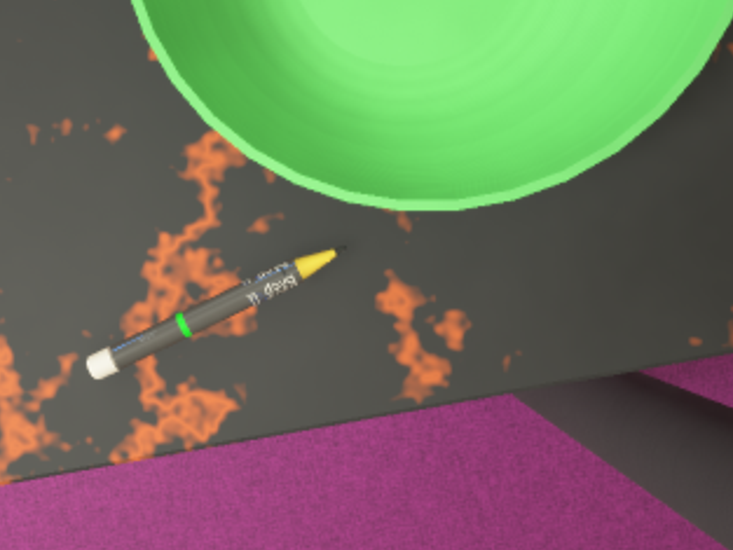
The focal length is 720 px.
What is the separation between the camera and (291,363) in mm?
261

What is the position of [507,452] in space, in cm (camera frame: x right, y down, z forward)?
(17.1, 22.7, 97.2)

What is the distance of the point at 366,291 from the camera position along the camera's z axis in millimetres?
263

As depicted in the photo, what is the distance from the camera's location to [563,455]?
0.980m

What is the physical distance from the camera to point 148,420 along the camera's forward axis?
0.256 metres

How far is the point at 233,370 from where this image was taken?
259mm

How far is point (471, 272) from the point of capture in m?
0.267

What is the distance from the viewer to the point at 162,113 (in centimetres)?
25.1

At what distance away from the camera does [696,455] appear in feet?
1.779
